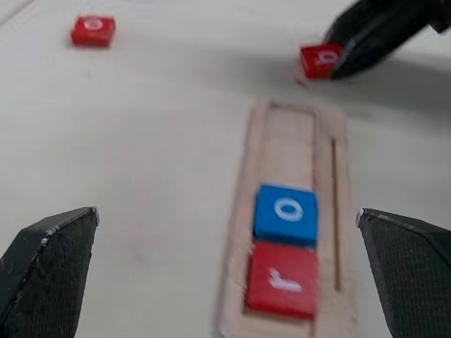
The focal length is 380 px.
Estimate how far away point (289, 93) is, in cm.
27.5
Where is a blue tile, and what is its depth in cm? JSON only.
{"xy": [286, 211], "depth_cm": 19.5}
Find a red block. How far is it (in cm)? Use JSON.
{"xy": [283, 280], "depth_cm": 17.2}
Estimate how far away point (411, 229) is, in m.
0.080
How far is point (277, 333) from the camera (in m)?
0.163
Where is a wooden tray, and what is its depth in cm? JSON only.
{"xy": [295, 144], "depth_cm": 23.9}
